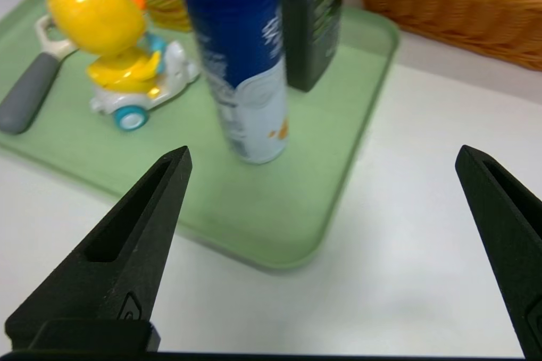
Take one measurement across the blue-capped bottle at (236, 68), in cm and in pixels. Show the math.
True size ≈ 4.6 cm
Opposite edges: (204, 72), (285, 64)
Apparent size = √((285 - 204)² + (72 - 64)²) = 81 px
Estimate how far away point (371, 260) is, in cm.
24.9
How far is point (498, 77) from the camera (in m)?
0.324
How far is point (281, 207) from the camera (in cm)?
26.6
